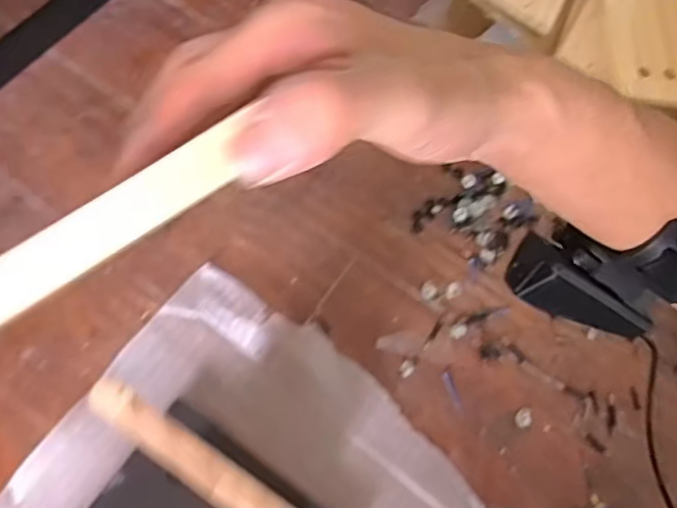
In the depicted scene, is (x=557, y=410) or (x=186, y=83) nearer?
(x=186, y=83)

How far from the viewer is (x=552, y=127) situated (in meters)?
0.233

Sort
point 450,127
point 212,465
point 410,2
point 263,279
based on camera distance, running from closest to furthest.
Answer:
point 450,127, point 212,465, point 263,279, point 410,2

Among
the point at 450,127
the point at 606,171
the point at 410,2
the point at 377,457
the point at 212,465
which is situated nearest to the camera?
the point at 450,127

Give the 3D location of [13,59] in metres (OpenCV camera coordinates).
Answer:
(-0.410, -0.246, 0.798)

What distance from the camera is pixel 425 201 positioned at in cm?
76.0

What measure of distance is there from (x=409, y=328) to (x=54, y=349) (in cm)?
36.6

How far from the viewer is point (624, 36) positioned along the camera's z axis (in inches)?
28.20

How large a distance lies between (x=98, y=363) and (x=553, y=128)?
1.853ft

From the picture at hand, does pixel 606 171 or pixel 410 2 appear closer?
pixel 606 171

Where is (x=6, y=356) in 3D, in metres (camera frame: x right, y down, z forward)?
(-0.336, 0.102, 0.677)

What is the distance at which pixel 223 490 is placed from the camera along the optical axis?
1.101ft

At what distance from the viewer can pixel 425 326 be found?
27.59 inches

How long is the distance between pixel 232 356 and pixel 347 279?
0.146 metres

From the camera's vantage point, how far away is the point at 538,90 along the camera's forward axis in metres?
0.227

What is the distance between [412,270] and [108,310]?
0.328 m

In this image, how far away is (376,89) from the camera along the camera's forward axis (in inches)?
7.14

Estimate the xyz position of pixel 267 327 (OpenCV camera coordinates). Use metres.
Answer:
(-0.072, 0.072, 0.677)

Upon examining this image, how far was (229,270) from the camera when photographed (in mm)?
720

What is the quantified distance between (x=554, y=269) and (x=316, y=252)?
0.451 m

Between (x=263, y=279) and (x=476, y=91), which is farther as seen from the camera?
(x=263, y=279)

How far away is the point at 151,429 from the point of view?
0.344 meters

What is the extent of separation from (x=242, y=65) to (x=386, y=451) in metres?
0.509
